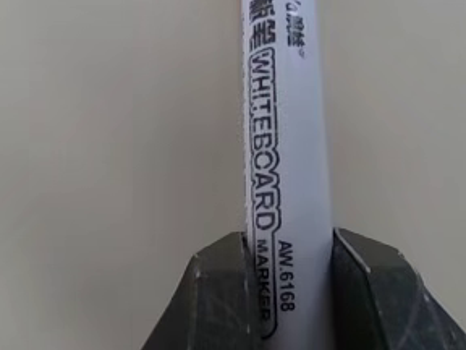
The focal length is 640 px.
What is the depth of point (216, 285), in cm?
7.7
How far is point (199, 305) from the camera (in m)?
0.07
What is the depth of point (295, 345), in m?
0.08
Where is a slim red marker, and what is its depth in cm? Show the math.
Position in the image: (285, 122)
Edges: (245, 162), (326, 156)
Size in the image = √((326 - 245)² + (162 - 156)²) = 81 px
Actual size ≈ 1.2 cm
Depth = focal length × actual size / size in the image = 640 × 1.2 / 81 = 9.5 cm
